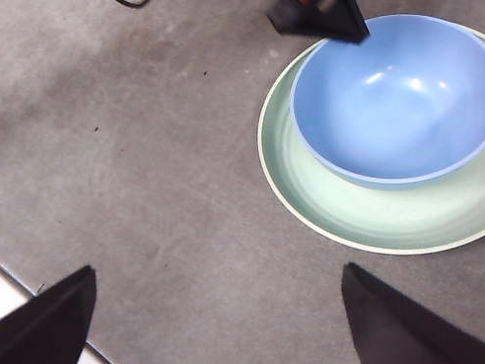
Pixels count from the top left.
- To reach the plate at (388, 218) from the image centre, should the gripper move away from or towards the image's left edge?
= away from
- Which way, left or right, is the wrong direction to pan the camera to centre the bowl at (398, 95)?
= left
